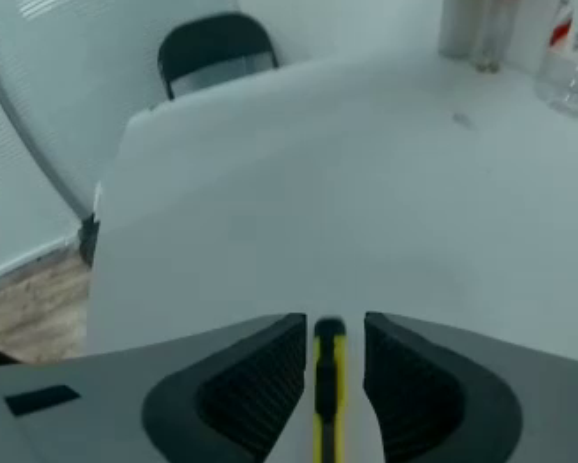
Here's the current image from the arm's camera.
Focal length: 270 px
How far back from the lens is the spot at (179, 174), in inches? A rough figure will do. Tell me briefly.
From where the picture was taken, the spot at (179, 174) is about 11 in away.
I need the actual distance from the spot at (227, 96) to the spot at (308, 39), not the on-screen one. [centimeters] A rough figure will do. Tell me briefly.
The straight-line distance between the spot at (227, 96) and the spot at (308, 39) is 75 cm.
